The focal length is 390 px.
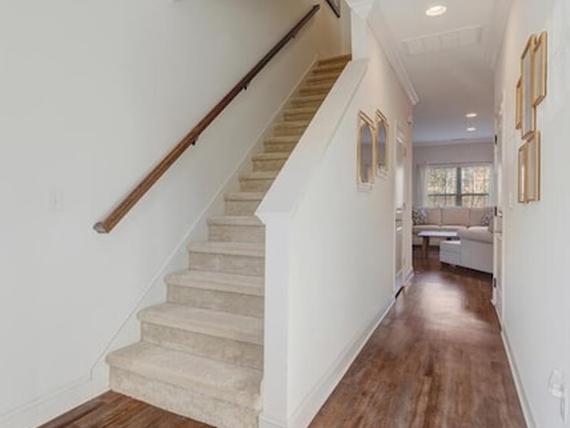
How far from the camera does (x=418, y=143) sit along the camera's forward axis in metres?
9.93

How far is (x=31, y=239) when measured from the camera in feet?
5.78

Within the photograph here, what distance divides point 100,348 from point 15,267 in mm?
703

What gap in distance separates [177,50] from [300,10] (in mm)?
2663

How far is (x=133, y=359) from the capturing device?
2145 mm

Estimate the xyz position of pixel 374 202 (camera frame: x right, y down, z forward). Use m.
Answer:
(0.77, -0.11, 3.45)

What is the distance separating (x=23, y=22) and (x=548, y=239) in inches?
97.8

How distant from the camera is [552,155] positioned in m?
1.60

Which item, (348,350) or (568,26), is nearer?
(568,26)

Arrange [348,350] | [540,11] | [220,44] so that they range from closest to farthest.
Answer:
[540,11]
[348,350]
[220,44]

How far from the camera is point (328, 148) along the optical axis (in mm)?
2174

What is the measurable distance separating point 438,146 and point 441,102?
4608 mm

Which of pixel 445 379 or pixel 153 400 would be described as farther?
pixel 445 379

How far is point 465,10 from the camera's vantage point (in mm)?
2954

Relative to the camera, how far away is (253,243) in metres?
2.88

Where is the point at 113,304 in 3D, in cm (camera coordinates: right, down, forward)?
(-101, 53, 222)

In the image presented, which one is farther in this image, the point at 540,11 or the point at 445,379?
the point at 445,379

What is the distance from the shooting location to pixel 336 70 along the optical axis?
5.10m

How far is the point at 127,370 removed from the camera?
2.12 m

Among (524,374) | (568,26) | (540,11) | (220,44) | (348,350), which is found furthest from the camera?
(220,44)

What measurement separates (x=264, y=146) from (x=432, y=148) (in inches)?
293

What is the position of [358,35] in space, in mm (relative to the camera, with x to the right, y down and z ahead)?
(553, -1366, 3011)

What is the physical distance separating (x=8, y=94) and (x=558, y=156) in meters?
2.25
